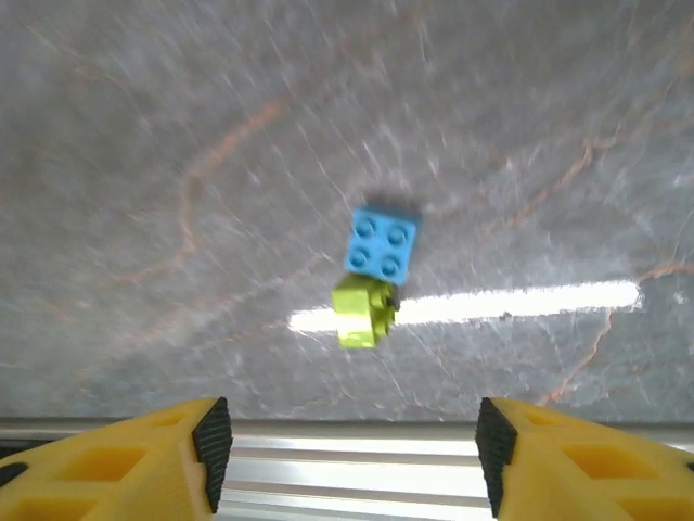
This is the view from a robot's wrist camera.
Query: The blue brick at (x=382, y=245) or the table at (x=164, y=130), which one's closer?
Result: the blue brick
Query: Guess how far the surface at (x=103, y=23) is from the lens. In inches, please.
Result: about 9.6 in
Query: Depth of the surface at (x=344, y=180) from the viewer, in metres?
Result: about 0.226 m
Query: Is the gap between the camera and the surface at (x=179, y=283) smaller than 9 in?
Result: no
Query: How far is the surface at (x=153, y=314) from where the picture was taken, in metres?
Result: about 0.294 m
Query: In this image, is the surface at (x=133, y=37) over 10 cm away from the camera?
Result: yes
